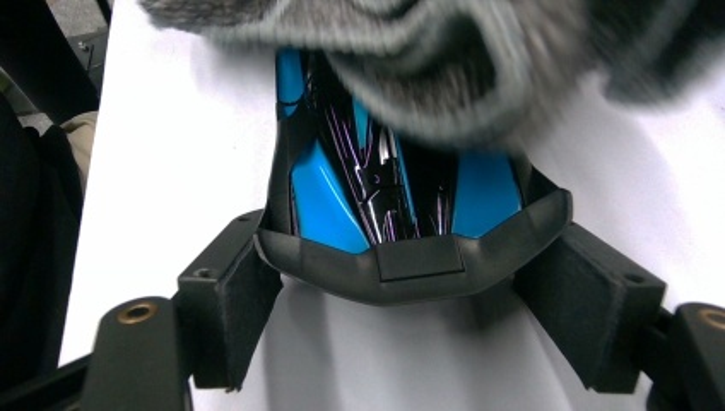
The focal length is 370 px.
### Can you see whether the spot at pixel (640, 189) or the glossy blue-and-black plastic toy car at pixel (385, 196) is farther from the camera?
The spot at pixel (640, 189) is further away.

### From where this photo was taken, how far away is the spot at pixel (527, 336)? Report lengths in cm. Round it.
Around 10 cm.

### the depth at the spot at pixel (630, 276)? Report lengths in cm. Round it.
Roughly 6 cm from the viewpoint.

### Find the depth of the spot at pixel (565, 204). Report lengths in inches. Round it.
The depth is 3 in.

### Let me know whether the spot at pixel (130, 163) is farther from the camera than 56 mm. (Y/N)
Y

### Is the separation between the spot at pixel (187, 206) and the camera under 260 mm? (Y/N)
Y

